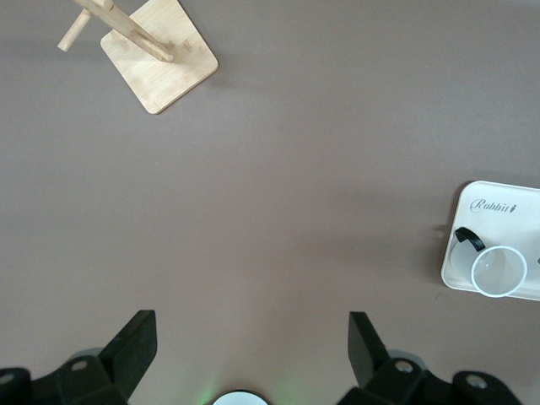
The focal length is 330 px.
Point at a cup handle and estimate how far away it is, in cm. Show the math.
Location: (464, 234)
Endpoints: (455, 231), (484, 245)
Apparent size = √((484 − 455)² + (245 − 231)²) = 32 px
True size ≈ 5.5 cm
Distance = focal length × true size ÷ apparent size = 330 × 5.5 ÷ 32 = 56.7 cm
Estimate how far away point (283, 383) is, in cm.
71.2
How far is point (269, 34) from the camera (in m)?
0.590
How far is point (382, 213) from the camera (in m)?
0.642
